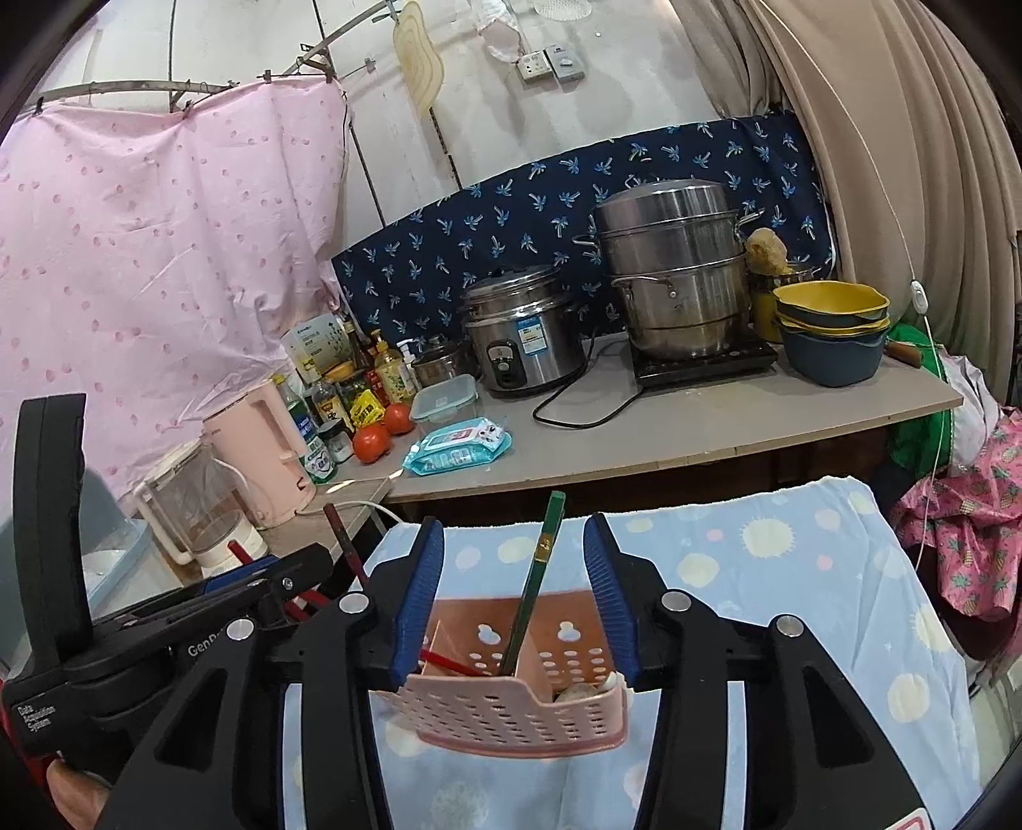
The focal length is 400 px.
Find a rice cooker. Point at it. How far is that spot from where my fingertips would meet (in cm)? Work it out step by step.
Where the fingertips would meet: pixel (517, 538), depth: about 12.9 cm
Rice cooker: pixel (519, 318), depth: about 79.3 cm
Ahead = object depth - fingertip depth = 79.3 - 12.9 = 66.4 cm
Right of the fingertips: about 1.0 cm
Down from the fingertips: about -26.5 cm
Total distance = sqrt(ahead^2 + right^2 + down^2) = sqrt(66.4^2 + 1.0^2 + (-26.5)^2) = 71.5 cm
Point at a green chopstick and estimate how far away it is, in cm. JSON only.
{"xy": [523, 609], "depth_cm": 22.6}
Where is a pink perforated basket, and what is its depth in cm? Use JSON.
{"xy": [512, 716], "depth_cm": 20.8}
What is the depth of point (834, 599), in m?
0.261
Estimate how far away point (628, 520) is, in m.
0.477
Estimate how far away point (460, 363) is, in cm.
105.7
